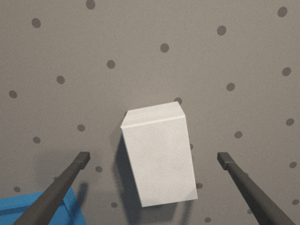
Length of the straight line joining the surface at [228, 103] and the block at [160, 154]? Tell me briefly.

About 9.1cm.

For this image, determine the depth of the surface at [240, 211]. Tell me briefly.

22.2cm from the camera.

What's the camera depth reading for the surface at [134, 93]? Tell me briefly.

18.0cm, roughly.

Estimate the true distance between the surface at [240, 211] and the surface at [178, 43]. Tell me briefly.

About 21.3cm.

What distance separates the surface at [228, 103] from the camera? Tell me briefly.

About 18.2cm.

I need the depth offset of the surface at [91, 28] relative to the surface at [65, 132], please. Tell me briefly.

Just about -3.1cm.

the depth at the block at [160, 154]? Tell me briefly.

It's 14.6cm away.

